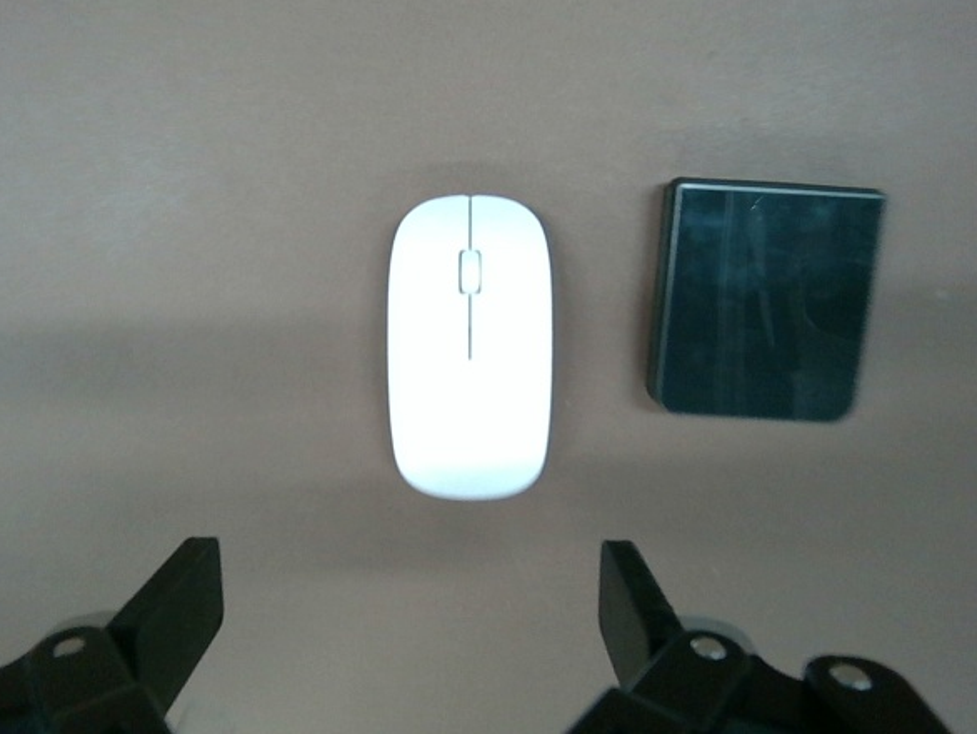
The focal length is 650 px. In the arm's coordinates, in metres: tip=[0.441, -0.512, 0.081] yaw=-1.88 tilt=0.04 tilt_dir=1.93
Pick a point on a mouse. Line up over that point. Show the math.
Mouse: pixel (470, 321)
Going straight down, the gripper lands at: (431, 486)
Error right in the image ≈ 0.015 m
Error up in the image ≈ 0.061 m
Image right, in the arm's axes = (cos(yaw), sin(yaw)) = (cos(-1.88), sin(-1.88)) = (-0.304, -0.953)
Image up, in the arm's axes = (-sin(yaw), cos(yaw)) = (0.953, -0.304)
Move = error right × image right + error up × image up = 0.015 × (-0.304, -0.953) + 0.061 × (0.953, -0.304) = (0.054, -0.033) m
New position = tip + move = (0.441, -0.512) + (0.054, -0.033) = (0.495, -0.545) m
Distance to move = √(0.054² + (-0.033)²) = 0.063 m
Lined up before the move (within 0.02 m)? 0.063 ≥ 0.02, so no
